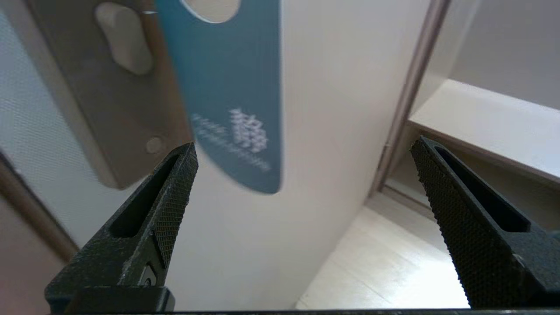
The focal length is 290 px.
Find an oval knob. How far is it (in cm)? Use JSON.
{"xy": [124, 36], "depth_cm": 17.9}
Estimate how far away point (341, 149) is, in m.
0.671
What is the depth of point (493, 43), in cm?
112.1
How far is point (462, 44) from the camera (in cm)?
118.7
